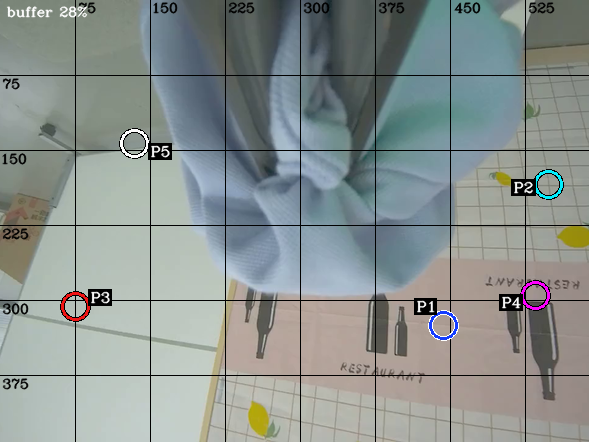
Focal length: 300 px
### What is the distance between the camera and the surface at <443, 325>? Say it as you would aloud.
sixty-two centimetres

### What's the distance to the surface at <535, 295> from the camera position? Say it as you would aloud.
fifty-eight centimetres

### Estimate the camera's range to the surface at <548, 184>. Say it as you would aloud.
sixty-five centimetres

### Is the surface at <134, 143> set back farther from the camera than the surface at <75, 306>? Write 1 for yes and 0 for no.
1

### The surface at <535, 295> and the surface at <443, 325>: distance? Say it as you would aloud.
twenty centimetres

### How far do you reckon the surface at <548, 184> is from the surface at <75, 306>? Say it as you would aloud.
one hundred sixty-one centimetres

